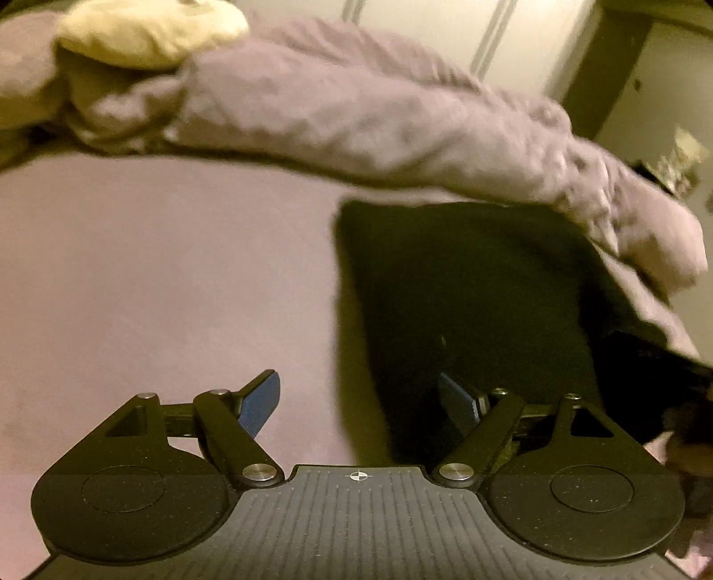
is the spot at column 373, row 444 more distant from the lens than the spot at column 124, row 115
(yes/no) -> no
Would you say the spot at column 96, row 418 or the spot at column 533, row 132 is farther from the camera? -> the spot at column 533, row 132
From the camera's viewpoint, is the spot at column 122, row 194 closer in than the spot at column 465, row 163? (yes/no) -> yes
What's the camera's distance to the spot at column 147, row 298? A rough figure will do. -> 0.23 metres
